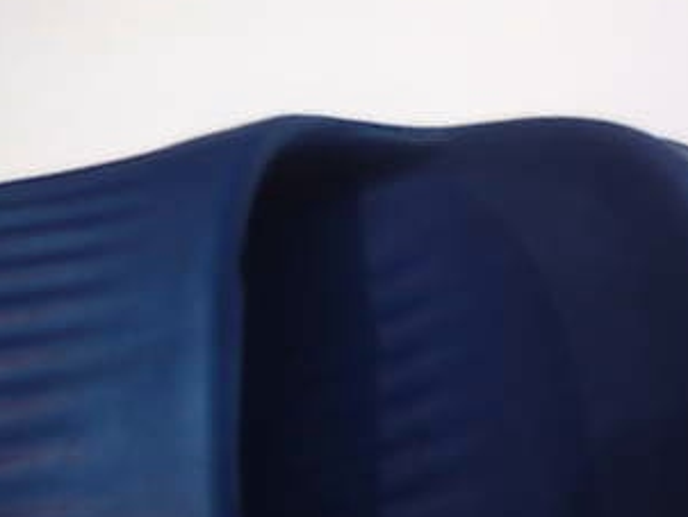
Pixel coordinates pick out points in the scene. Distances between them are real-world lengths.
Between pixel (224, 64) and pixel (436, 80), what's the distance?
Approx. 56 mm.
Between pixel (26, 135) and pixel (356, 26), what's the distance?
Approx. 98 mm.
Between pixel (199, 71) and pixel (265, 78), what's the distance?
Approx. 21 mm.
